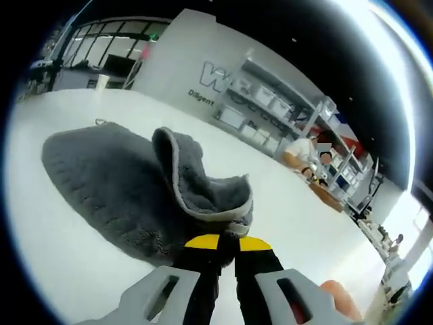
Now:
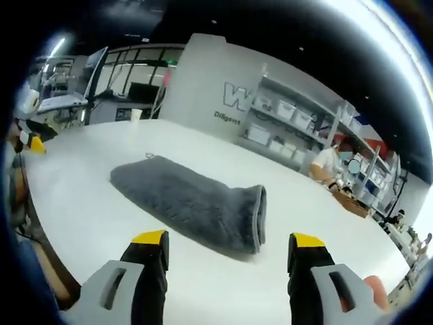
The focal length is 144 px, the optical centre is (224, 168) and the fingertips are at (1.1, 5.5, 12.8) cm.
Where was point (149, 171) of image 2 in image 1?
[91, 140]
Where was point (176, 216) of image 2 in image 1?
[102, 210]
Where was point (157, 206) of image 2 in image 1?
[78, 190]
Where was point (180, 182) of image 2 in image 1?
[125, 156]
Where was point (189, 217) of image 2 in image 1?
[121, 215]
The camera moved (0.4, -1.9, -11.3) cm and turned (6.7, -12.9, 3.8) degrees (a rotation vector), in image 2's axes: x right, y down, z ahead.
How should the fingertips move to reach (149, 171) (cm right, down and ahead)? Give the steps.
In image 1: (91, 140)
Lens distortion: too large to triangulate
Estimated depth ≈ 30.4 cm
Right of the camera ≈ -17.8 cm
Down from the camera ≈ 0.6 cm
Offset = (right, down, depth) − fingertips = (-17.8, 0.6, 30.4) − (1.1, 5.5, 12.8) = (-18.9, -4.9, 17.6) cm
Between the fingers? no
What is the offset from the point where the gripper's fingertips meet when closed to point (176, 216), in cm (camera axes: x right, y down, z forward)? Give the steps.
In image 1: (102, 210)
Lens distortion: too large to triangulate
Estimated depth ≈ 22.5 cm
Right of the camera ≈ -8.1 cm
Down from the camera ≈ 8.0 cm
Offset = (right, down, depth) − fingertips = (-8.1, 8.0, 22.5) − (1.1, 5.5, 12.8) = (-9.2, 2.5, 9.7) cm
Between the fingers? no
